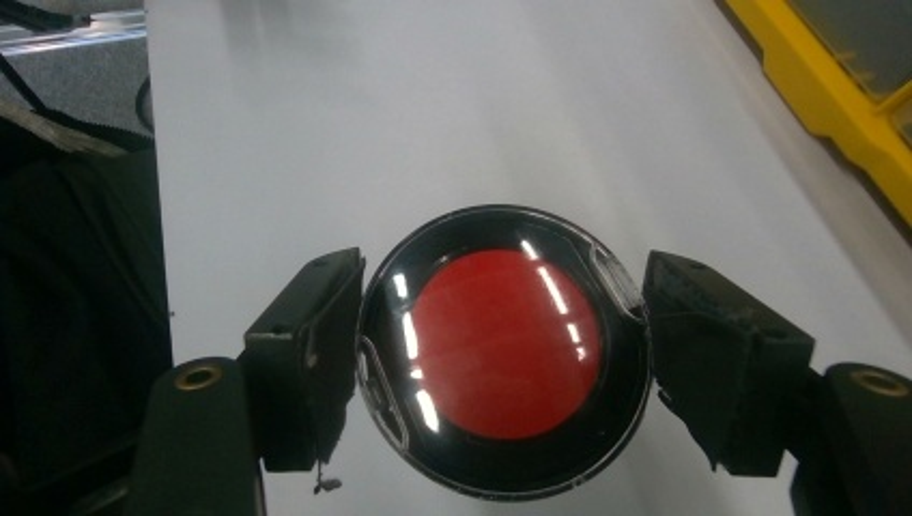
Q1. Find the distance between the round red-centred disc and the camera.
[1] 11.8 centimeters
[2] 5.8 centimeters
[3] 16.7 centimeters
[4] 8.3 centimeters
A1. [4] 8.3 centimeters

Q2. Tell me if the round red-centred disc is wider than 5.9 centimeters.
[1] No
[2] Yes
A2. [1] No

